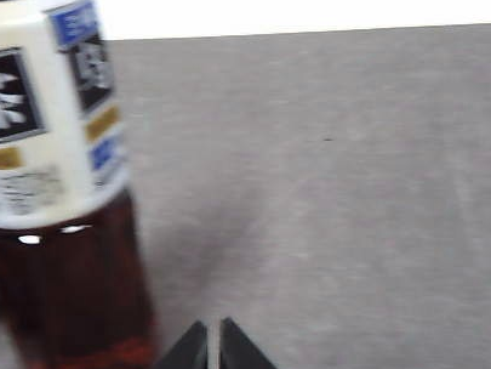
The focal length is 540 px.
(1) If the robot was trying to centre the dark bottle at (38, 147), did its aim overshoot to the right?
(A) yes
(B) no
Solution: A
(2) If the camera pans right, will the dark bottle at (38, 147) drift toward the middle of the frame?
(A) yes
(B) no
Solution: B
